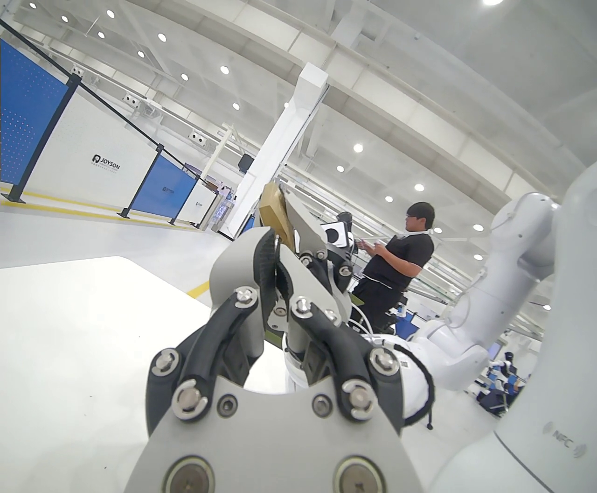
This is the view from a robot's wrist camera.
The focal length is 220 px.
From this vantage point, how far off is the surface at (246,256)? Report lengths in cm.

~12 cm

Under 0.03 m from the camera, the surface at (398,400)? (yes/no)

No

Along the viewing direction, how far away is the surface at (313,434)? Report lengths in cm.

~6 cm

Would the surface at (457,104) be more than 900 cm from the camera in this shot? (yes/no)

No

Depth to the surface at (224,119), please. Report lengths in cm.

~684 cm

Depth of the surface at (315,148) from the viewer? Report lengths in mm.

~7006 mm

